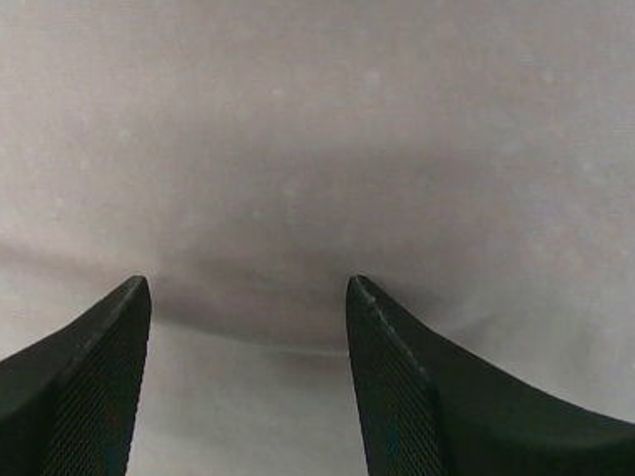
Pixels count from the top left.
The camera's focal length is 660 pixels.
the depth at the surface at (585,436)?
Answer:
approximately 2.6 in
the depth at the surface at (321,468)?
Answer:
approximately 6.9 in
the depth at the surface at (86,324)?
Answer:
approximately 4.3 in
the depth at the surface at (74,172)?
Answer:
approximately 6.0 in
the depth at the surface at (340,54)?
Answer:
approximately 5.2 in
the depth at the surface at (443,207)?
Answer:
approximately 5.6 in
